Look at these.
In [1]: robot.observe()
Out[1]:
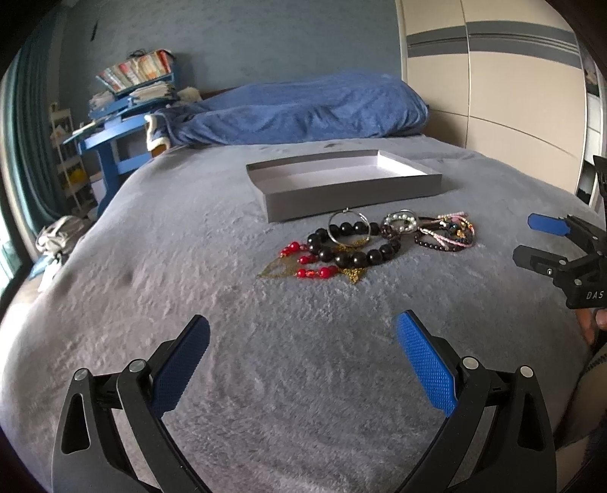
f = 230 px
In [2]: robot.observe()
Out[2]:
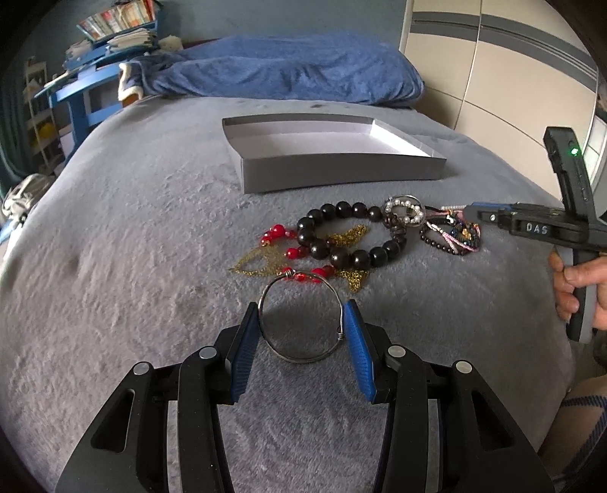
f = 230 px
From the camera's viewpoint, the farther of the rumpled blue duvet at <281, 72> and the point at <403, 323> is the rumpled blue duvet at <281, 72>.
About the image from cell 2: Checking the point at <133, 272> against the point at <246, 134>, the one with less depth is the point at <133, 272>.
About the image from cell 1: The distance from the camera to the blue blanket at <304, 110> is 94 cm.
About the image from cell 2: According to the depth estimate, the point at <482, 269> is 17 cm from the camera.
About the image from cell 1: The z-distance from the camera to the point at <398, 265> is 20 cm.
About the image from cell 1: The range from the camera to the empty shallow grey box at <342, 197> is 28 cm.
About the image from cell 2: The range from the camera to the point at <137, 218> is 17 cm.
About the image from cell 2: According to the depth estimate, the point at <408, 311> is 13 cm from the camera.
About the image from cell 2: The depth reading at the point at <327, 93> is 82 cm.
